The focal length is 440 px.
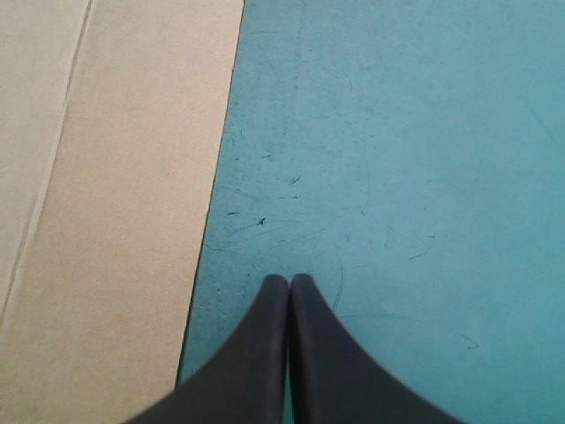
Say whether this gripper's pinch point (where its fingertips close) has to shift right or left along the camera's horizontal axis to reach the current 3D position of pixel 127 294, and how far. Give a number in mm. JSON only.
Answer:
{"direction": "left", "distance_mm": 89}

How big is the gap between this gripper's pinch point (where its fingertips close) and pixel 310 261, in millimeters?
136

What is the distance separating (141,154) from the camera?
27.0 cm

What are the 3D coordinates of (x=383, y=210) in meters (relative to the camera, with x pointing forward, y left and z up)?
(0.264, -0.062, -0.012)

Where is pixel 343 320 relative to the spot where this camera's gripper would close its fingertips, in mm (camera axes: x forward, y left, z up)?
(127, -34, -41)

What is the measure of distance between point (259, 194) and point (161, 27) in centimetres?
13.0

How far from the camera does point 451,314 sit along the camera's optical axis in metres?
0.251

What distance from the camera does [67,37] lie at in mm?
281

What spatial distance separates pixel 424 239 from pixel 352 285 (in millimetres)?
51

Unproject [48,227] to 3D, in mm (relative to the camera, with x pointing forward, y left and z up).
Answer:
(258, 136, -21)

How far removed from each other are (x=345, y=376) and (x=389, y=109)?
0.758ft

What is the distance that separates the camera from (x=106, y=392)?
23.7cm

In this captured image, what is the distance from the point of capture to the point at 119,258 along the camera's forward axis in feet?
0.835

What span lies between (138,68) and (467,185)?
220mm

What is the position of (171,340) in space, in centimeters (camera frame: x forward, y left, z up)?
(24.4, 6.1, -8.3)

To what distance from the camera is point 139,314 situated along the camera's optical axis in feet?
0.809

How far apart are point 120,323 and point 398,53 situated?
23.9cm

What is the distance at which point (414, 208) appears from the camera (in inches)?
10.42

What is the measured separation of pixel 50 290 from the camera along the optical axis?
0.249 m

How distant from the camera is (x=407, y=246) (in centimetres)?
25.9

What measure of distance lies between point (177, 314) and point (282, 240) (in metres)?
0.072

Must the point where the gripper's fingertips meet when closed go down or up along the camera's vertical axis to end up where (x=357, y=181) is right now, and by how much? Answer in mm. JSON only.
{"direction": "up", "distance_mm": 38}
